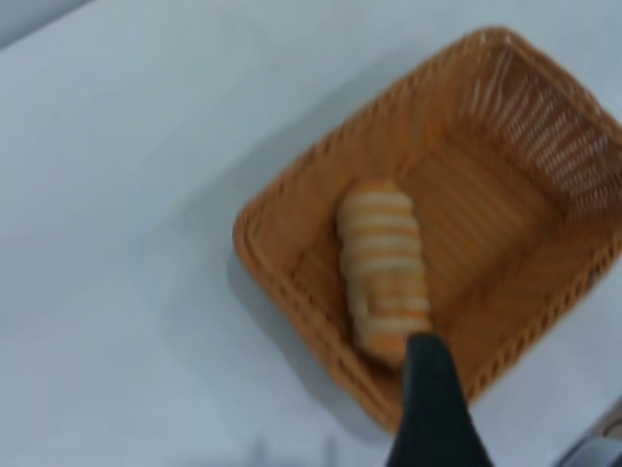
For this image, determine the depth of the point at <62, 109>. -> 53 cm.
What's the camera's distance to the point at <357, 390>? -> The point at <357, 390> sits about 37 cm away.
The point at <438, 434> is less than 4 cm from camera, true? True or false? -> False.
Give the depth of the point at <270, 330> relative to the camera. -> 45 cm or so.
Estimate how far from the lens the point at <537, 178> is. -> 49 cm from the camera.
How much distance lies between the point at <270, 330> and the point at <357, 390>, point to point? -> approx 10 cm
